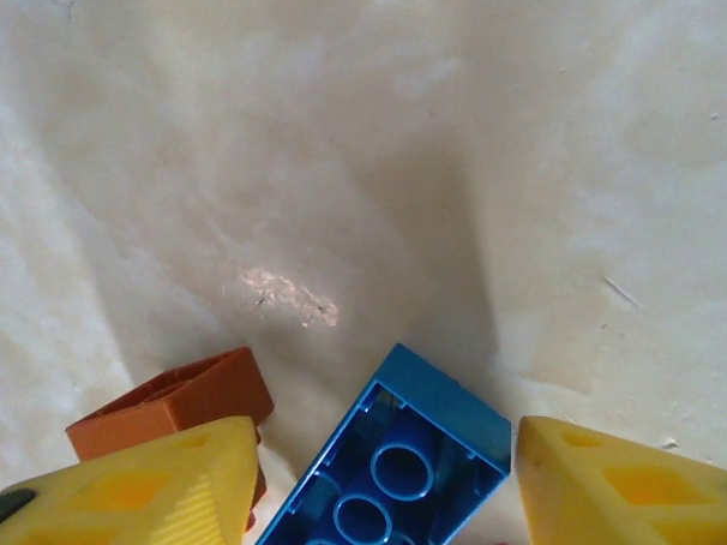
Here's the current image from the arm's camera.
Question: If you scanned the image starting at its left edge, which would you reach last, the orange lego at (181,407) or the blue lego at (402,474)? Format: JSON
Answer: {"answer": "the blue lego"}

Question: Suppose the orange lego at (181,407) and the blue lego at (402,474) swapped spots. In the image, which side of the orange lego at (181,407) would the blue lego at (402,474) then be on: left or right? Format: JSON
Answer: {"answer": "left"}

